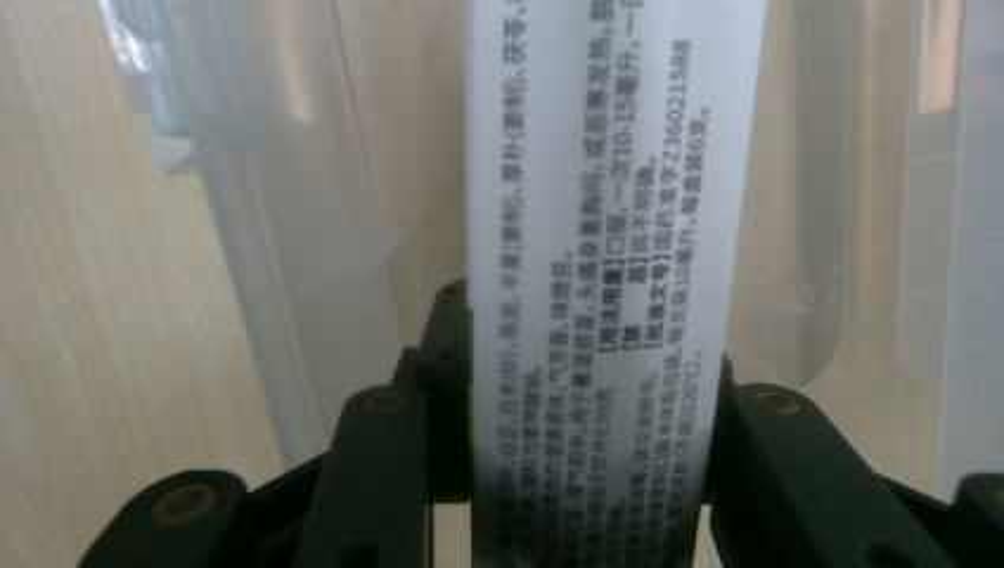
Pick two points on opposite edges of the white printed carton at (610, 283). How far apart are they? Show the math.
Real span: about 3.2 cm
Edges: (470, 283), (730, 283)
Span in pixels = 730 - 470 = 260 px
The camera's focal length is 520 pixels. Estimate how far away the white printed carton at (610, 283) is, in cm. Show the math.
Distance = focal length * real span / span in pixels = 520 * 3.2 / 260 = 6.4 cm
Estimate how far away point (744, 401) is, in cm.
7.3
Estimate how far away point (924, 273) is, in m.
0.216
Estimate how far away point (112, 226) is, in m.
0.188
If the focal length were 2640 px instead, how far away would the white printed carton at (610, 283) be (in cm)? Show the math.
Distance = focal length * real span / span in pixels = 2640 * 3.2 / 260 = 32.5 cm
